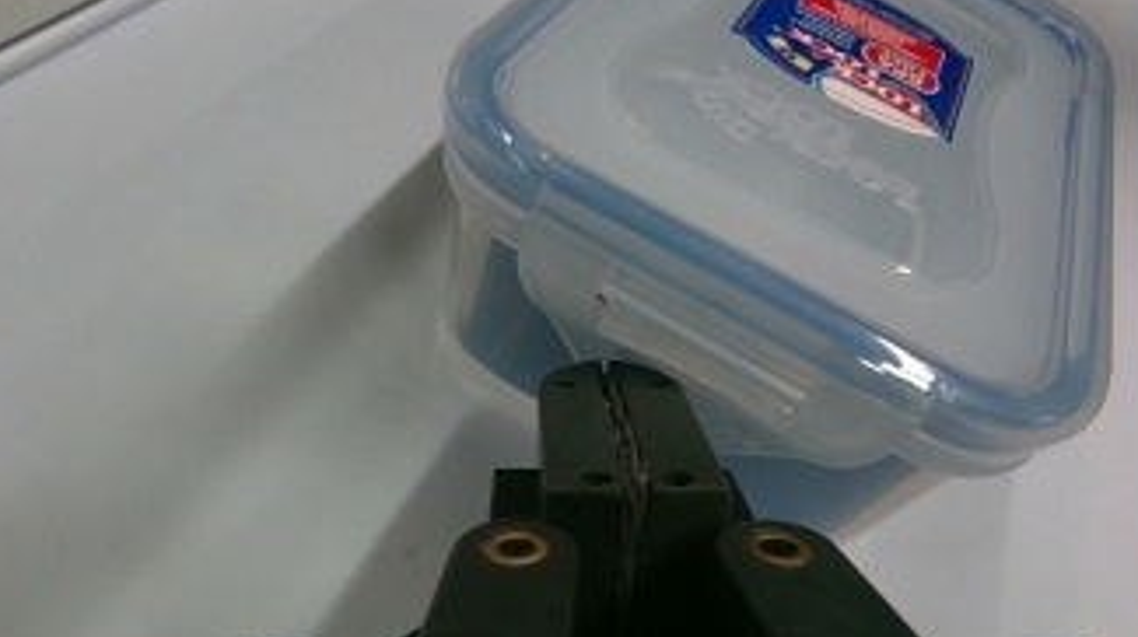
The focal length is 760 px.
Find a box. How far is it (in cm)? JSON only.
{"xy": [775, 169], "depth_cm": 10.2}
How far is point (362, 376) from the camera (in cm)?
12.7
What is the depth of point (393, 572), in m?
0.110
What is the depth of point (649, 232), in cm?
9.2
